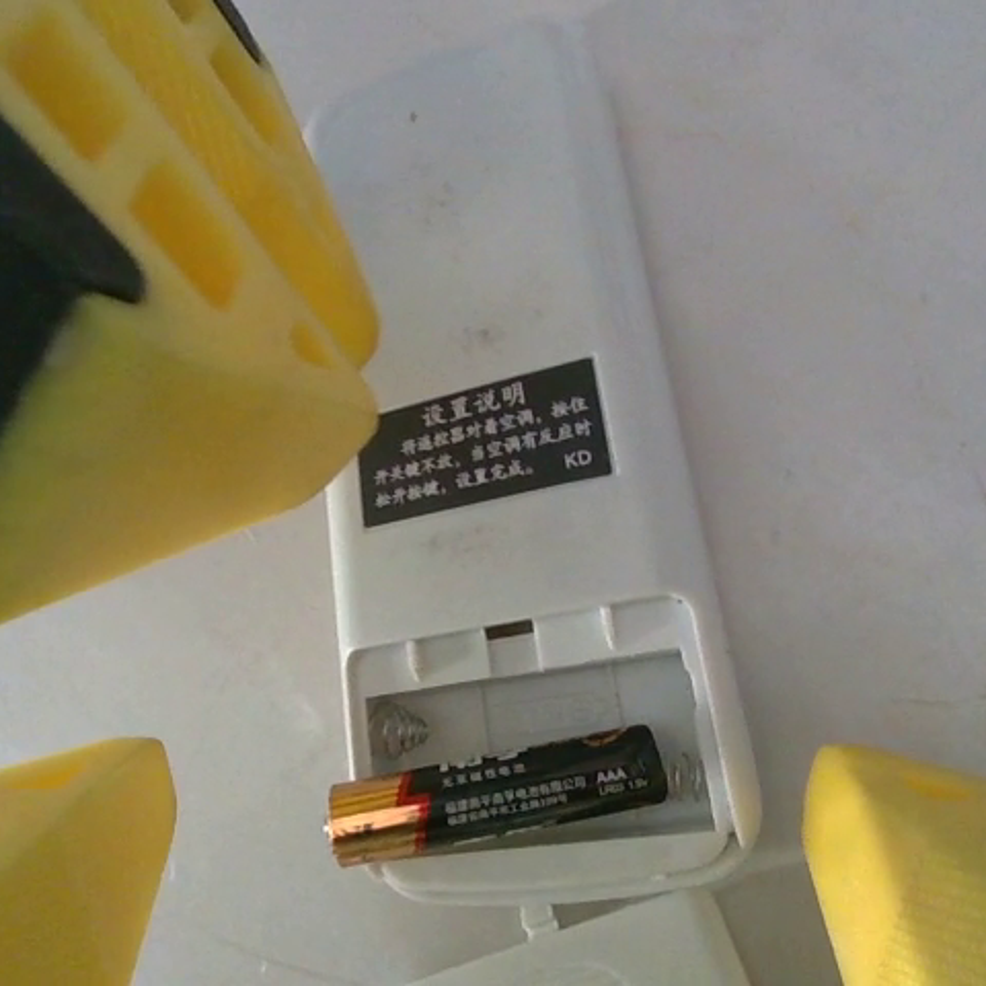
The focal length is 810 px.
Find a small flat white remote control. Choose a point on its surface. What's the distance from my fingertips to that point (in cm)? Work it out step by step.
Where the fingertips would meet: pixel (488, 781), depth ≈ 9.4 cm
Small flat white remote control: pixel (502, 268), depth ≈ 12.1 cm
Forward = object depth - fingertip depth = 12.1 - 9.4 = 2.7 cm
Right of the fingertips ≈ 0.2 cm
Down from the fingertips ≈ -6.7 cm
Total distance = √(forward² + right² + down²) = √(2.7² + 0.2² + (-6.7)²) = 7.2 cm
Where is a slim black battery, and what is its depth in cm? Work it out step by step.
Position in the image: (533, 787)
Edge pixels: (326, 831), (662, 760)
Span in the image = √((662 - 326)² + (831 - 760)²) = 343 px
True span ≈ 4.4 cm
Distance from the camera = focal length × true span / span in the image = 810 × 4.4 / 343 = 10.4 cm
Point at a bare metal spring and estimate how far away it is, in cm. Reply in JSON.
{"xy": [405, 724], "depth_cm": 11.6}
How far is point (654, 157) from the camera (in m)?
0.137
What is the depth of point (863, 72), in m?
0.127
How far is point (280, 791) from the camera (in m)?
0.134
